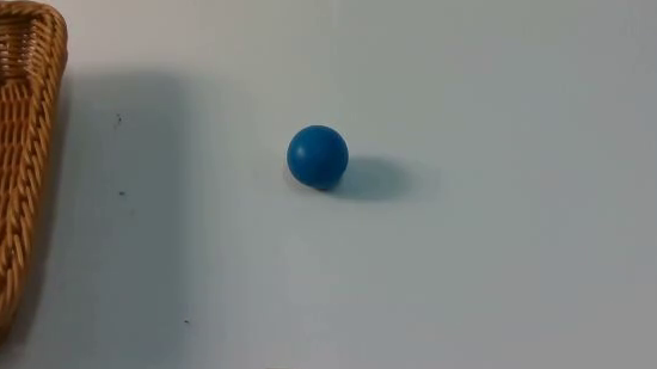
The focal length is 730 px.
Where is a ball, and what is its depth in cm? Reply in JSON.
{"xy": [315, 154], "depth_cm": 46.7}
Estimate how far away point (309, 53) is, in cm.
58.7
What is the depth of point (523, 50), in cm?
59.4
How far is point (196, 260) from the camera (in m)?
0.455
